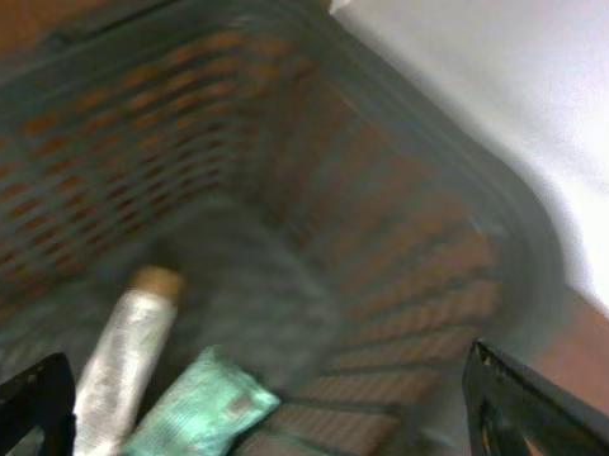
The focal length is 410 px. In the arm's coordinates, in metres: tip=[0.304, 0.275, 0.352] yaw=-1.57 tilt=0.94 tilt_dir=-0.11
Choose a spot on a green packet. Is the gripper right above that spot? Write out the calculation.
Green packet: at (215, 405)
Where the gripper would land: (207, 421)
Offset right in the picture ≈ 0.006 m
Offset up in the picture ≈ 0.012 m
Picture right, in the arm's axes = (cos(yaw), sin(yaw)) = (cos(-1.57), sin(-1.57)) = (0.001, -1.000)
Picture up, in the arm's axes = (-sin(yaw), cos(yaw)) = (1.000, 0.001)
Move = offset right · picture right + offset up · picture up = 0.006 · (0.001, -1.000) + 0.012 · (1.000, 0.001) = (0.012, -0.006) m
New position = tip + move = (0.304, 0.275) + (0.012, -0.006) = (0.316, 0.269) m
Distance to move = √(0.012² + (-0.006)²) = 0.013 m
Lined up (within 0.02 m)? 0.013 < 0.02, so yes
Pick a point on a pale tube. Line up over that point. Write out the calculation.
Pale tube: at (127, 361)
Where the gripper would land: (207, 421)
Offset right in the picture ≈ -0.069 m
Offset up in the picture ≈ 0.043 m
Picture right, in the arm's axes = (cos(yaw), sin(yaw)) = (cos(-1.57), sin(-1.57)) = (0.001, -1.000)
Picture up, in the arm's axes = (-sin(yaw), cos(yaw)) = (1.000, 0.001)
Move = offset right · picture right + offset up · picture up = -0.069 · (0.001, -1.000) + 0.043 · (1.000, 0.001) = (0.043, 0.069) m
New position = tip + move = (0.304, 0.275) + (0.043, 0.069) = (0.347, 0.344) m
Distance to move = √(0.043² + 0.069²) = 0.081 m
Lined up before moving (within 0.02 m)? 0.081 ≥ 0.02, so no
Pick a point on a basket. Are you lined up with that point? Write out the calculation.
Basket: at (362, 190)
Where the gripper would land: (207, 421)
Offset right in the picture ≈ 0.107 m
Offset up in the picture ≈ 0.163 m
Picture right, in the arm's axes = (cos(yaw), sin(yaw)) = (cos(-1.57), sin(-1.57)) = (0.001, -1.000)
Picture up, in the arm's axes = (-sin(yaw), cos(yaw)) = (1.000, 0.001)
Move = offset right · picture right + offset up · picture up = 0.107 · (0.001, -1.000) + 0.163 · (1.000, 0.001) = (0.163, -0.107) m
New position = tip + move = (0.304, 0.275) + (0.163, -0.107) = (0.467, 0.168) m
Distance to move = √(0.163² + (-0.107)²) = 0.195 m
Lined up (within 0.02 m)? 0.195 ≥ 0.02, so no
